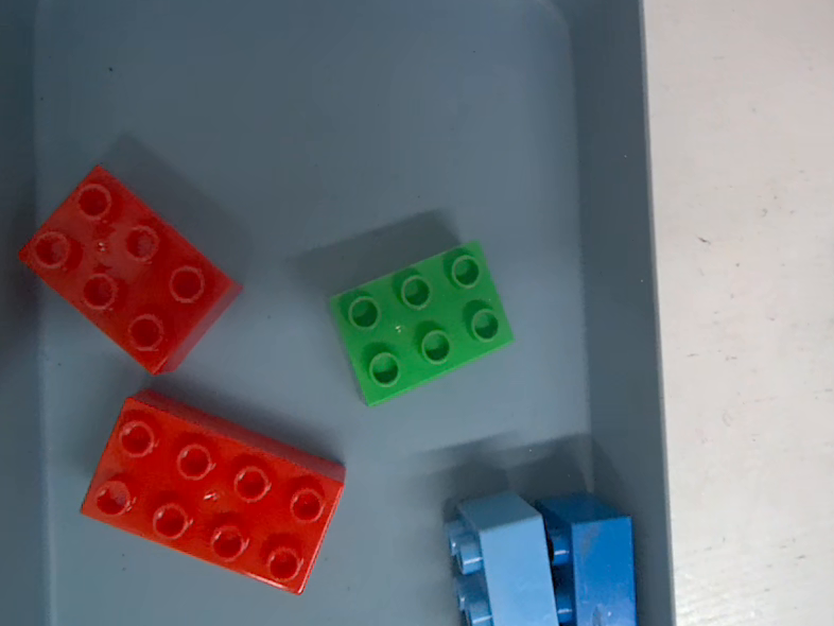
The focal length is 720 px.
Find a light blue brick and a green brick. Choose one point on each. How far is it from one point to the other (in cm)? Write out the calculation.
Light blue brick: at (496, 529), depth ≈ 20.1 cm
Green brick: at (418, 323), depth ≈ 21.0 cm
Offset across the image ≈ 5.9 cm
Depth offset = 21.0 − 20.1 = 0.9 cm
Straight-line distance = √(offset across the image² + depth offset²) = √(5.9² + 0.9²) = 6.0 cm
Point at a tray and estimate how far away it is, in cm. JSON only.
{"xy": [347, 66], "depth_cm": 23.1}
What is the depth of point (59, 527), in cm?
20.7
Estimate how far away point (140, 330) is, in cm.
19.5
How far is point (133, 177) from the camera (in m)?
0.216
